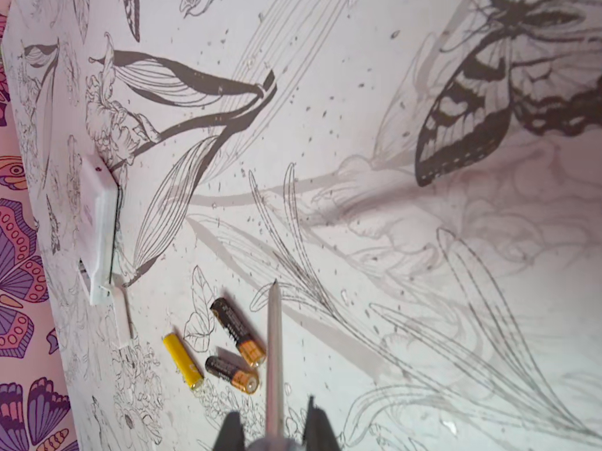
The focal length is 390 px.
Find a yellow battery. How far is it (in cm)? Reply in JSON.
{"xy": [176, 348], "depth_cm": 28.6}
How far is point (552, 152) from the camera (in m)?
0.102
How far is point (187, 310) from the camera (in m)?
0.277
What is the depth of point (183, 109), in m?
0.240
